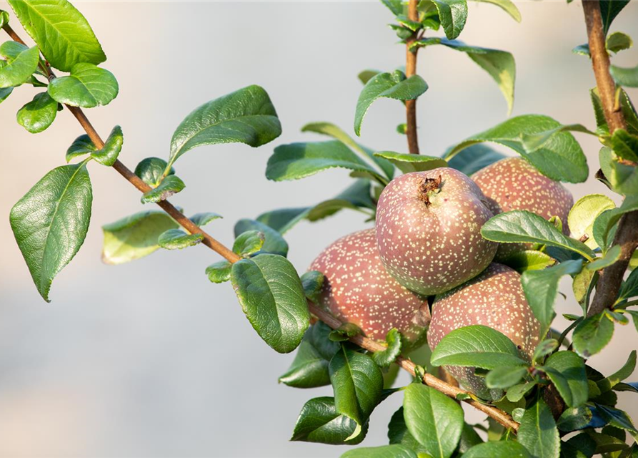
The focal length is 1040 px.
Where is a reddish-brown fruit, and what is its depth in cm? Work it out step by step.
Pixel: (487, 311)
Opposite edges: (450, 373), (514, 271)
Size in pixels = √((514 - 450)² + (373 - 271)²) = 120 px
True size ≈ 4.0 cm
Depth = focal length × true size / size in pixels = 1040 × 4.0 / 120 = 34.7 cm
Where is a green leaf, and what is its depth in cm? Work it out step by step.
Pixel: (544, 157)
Opposite edges: (459, 143), (586, 160)
Size in pixels = √((586 - 459)² + (160 - 143)²) = 128 px
True size ≈ 4.3 cm
Depth = focal length × true size / size in pixels = 1040 × 4.3 / 128 = 34.9 cm
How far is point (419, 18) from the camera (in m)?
0.395
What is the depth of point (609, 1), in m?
0.329
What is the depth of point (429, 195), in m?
0.350
